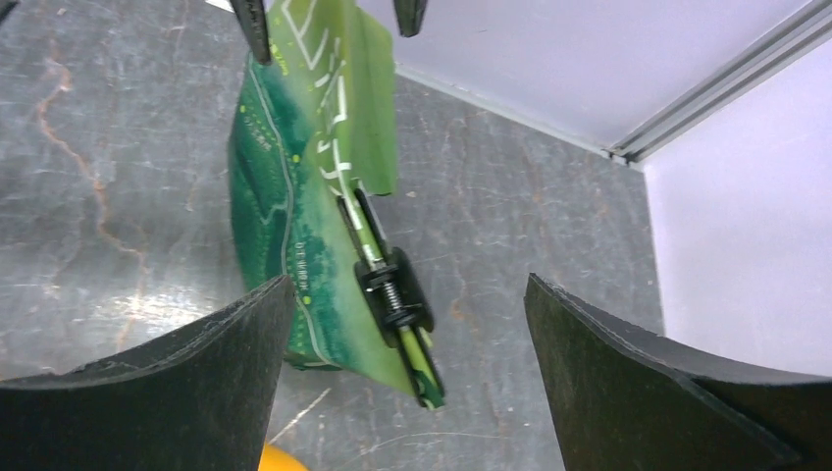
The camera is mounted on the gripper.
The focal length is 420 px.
Taken left-right from the claw, the black clip at <395, 290> is located 6 mm left.
Along where the gripper points, the separation between its tips and the black clip at <395, 290> is 13 mm.
